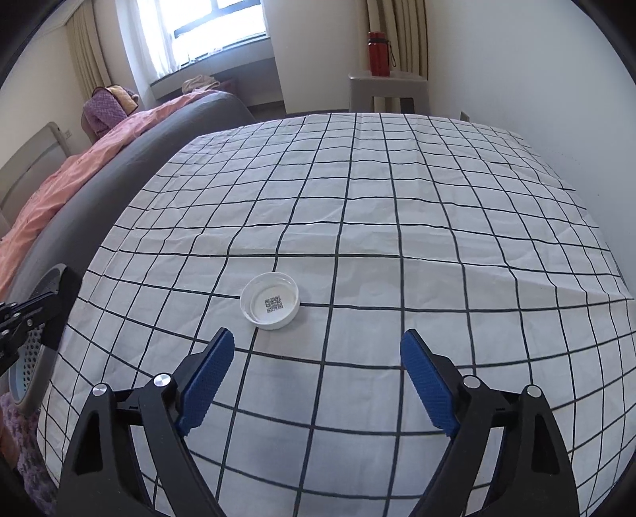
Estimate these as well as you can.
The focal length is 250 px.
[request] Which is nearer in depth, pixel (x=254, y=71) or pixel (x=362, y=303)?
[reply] pixel (x=362, y=303)
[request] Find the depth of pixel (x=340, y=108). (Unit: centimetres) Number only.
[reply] 158
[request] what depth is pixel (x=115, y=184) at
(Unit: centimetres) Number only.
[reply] 44
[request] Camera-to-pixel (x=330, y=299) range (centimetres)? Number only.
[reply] 16
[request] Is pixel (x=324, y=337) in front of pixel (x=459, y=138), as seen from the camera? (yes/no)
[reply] Yes.
